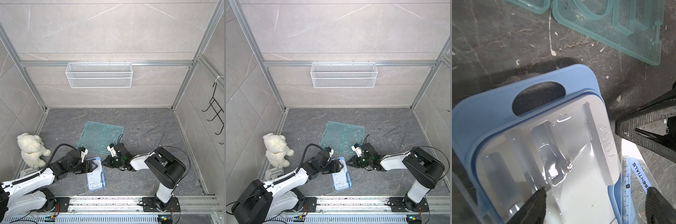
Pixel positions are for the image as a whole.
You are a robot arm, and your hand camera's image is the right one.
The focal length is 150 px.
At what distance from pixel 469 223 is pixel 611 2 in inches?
8.00

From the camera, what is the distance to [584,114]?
117 millimetres

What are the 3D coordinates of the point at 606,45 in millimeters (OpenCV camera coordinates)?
(44, -63, 148)

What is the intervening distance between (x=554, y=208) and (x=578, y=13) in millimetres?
147

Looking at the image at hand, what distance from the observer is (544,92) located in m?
0.122

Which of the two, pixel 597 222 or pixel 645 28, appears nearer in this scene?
pixel 597 222

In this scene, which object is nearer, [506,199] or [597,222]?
[506,199]

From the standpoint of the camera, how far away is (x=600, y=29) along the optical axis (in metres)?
0.142

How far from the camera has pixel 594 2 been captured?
0.453ft

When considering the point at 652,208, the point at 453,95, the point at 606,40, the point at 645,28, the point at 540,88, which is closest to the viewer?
the point at 652,208

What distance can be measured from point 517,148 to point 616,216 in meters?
0.120

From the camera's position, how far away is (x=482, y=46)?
0.105 meters

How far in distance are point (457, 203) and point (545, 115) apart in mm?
69

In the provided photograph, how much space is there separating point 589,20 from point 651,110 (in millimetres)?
94

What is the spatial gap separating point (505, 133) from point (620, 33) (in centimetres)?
14.5

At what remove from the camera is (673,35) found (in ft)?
0.687

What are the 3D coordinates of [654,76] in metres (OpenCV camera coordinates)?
(0.126, -0.048, 0.190)

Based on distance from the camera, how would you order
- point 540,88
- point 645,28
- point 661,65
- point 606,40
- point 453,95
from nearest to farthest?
point 453,95 < point 540,88 < point 606,40 < point 645,28 < point 661,65

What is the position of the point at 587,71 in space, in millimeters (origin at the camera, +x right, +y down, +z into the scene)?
(20, -30, 121)

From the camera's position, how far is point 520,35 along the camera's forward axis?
0.371ft

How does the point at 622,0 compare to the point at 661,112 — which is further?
the point at 622,0

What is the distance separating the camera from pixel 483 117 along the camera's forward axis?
0.295 feet

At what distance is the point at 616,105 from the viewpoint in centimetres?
15.8
